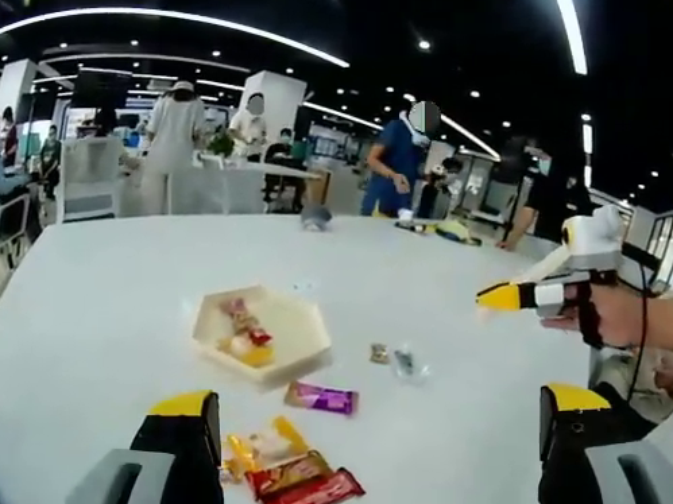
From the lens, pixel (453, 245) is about 1.29 m away.
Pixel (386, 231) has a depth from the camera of 1.27 m.
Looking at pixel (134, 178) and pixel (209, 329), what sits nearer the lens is pixel (209, 329).
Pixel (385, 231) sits 1.27 m from the camera.
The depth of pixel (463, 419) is 0.31 m.
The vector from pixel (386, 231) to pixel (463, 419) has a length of 1.02 m.
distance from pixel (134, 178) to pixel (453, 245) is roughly 2.28 m
